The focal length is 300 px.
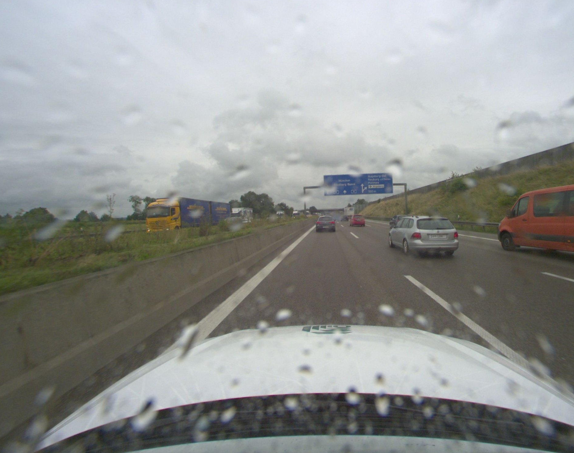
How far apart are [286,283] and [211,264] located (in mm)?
1649

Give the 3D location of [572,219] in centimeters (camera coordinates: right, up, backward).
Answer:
(840, 18, -777)

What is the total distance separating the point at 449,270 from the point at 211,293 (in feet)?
19.4

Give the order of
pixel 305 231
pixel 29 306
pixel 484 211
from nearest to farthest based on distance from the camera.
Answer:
pixel 29 306 < pixel 305 231 < pixel 484 211

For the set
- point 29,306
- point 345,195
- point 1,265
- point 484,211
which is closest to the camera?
point 29,306

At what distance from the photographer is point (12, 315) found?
8.67ft

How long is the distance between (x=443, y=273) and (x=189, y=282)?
5.92m

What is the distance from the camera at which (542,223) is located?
8.90 meters

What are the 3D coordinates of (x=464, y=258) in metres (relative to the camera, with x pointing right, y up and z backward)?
(5.77, -1.03, -9.06)

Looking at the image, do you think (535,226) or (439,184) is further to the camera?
(439,184)

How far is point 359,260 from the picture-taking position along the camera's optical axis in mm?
9679

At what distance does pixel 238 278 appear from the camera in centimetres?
753

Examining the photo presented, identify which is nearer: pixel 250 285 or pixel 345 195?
pixel 250 285

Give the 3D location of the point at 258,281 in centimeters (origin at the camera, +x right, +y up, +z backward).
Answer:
(-61, -126, -718)

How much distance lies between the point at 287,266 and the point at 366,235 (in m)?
13.3

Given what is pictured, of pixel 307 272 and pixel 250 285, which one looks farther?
pixel 307 272

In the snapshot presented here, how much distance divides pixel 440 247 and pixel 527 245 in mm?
4322

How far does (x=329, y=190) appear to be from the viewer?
60.2 m

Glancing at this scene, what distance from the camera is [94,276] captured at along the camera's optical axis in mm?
3482

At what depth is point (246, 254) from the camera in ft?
29.9

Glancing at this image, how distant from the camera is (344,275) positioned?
290 inches

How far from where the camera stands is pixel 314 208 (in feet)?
200

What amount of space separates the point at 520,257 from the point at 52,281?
11639mm
